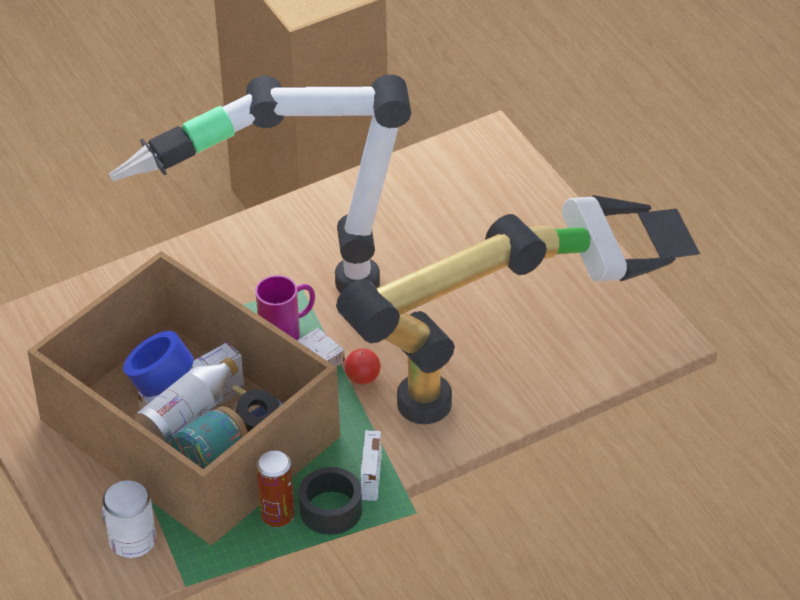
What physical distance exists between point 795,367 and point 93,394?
204.0 centimetres

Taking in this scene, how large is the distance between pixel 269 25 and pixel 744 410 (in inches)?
52.18

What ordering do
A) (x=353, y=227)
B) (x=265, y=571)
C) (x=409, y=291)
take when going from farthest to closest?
1. (x=265, y=571)
2. (x=353, y=227)
3. (x=409, y=291)

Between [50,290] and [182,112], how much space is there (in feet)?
5.91

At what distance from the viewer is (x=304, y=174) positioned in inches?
204.58

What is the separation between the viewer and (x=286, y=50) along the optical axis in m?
4.96

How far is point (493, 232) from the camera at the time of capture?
12.602 feet

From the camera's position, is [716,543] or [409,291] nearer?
[409,291]

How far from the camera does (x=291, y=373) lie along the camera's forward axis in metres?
3.87

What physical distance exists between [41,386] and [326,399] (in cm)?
46.7

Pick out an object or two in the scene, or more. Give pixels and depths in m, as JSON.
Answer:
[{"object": "bottle", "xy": [186, 399], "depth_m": 3.735}]

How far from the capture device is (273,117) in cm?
393.5

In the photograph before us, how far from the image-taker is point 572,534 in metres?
4.95

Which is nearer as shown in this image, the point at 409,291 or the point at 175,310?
the point at 409,291

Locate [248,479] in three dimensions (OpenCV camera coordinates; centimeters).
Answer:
(-23.8, 28.2, 373.4)

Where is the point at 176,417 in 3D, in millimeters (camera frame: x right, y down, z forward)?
(-350, 184, 3720)

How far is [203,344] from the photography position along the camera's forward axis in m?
4.03

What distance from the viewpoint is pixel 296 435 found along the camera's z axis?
3.78m
